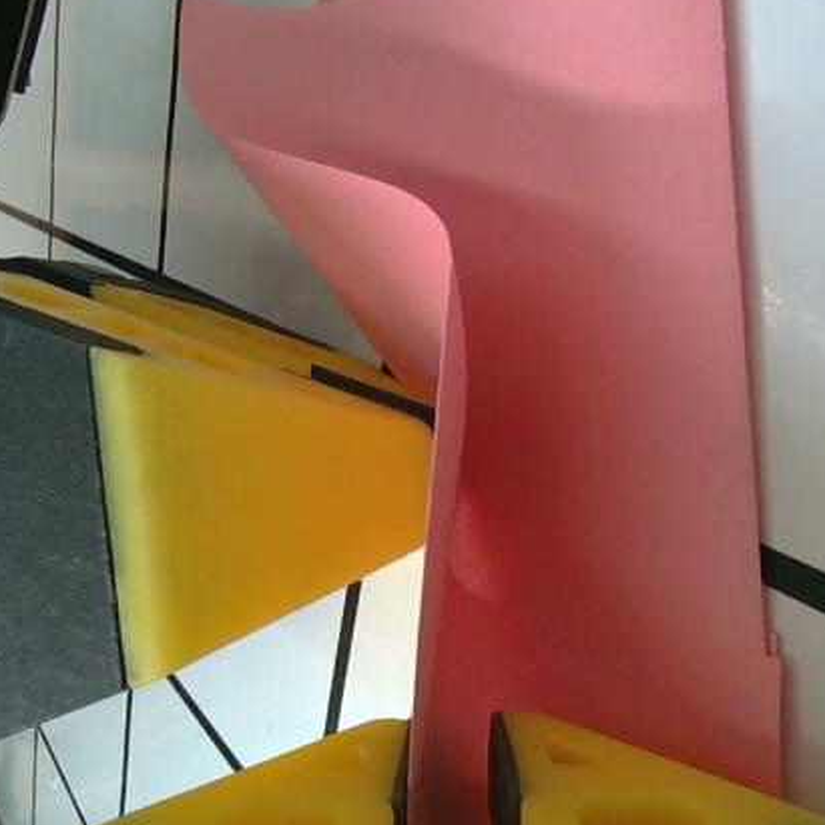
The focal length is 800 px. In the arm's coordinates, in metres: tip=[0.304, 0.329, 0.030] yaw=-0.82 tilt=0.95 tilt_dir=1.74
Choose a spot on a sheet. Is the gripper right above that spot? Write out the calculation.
Sheet: pixel (601, 376)
Spot straight below the gripper: (456, 756)
Gap right in the image ≈ 0.010 m
Gap up in the image ≈ 0.044 m
Image right, in the arm's axes = (cos(yaw), sin(yaw)) = (cos(-0.82), sin(-0.82)) = (0.682, -0.731)
Image up, in the arm's axes = (-sin(yaw), cos(yaw)) = (0.731, 0.682)
Move = gap right × image right + gap up × image up = 0.010 × (0.682, -0.731) + 0.044 × (0.731, 0.682) = (0.039, 0.023) m
Target = tip + move = (0.304, 0.329) + (0.039, 0.023) = (0.343, 0.352) m
Length of the move = √(0.039² + 0.023²) = 0.045 m
Lined up (within 0.02 m)? 0.045 ≥ 0.02, so no
